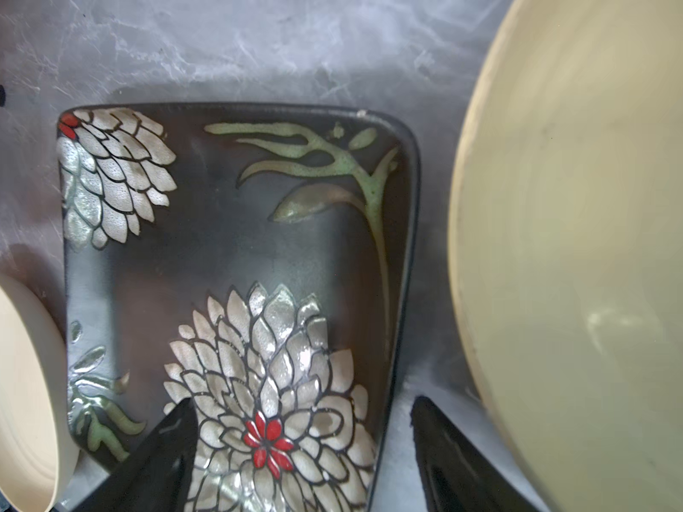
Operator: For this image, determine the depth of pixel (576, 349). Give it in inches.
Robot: 3.9 in
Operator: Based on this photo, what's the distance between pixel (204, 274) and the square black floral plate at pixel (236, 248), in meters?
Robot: 0.025 m
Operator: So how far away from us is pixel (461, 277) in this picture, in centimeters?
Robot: 8.2 cm
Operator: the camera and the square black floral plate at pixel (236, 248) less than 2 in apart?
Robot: no
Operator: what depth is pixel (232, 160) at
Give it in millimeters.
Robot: 112 mm
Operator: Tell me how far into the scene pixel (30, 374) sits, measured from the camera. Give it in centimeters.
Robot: 24.1 cm
